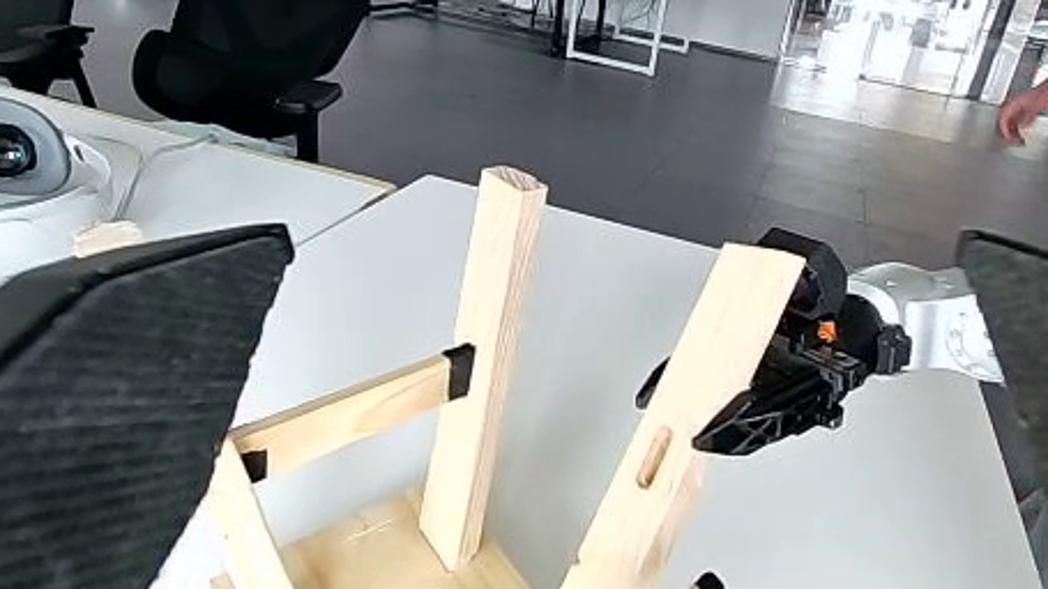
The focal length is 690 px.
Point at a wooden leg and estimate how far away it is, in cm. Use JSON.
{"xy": [512, 199], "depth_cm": 34.6}
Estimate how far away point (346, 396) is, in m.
0.314
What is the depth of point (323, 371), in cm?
55.0
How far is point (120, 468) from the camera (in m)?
0.061
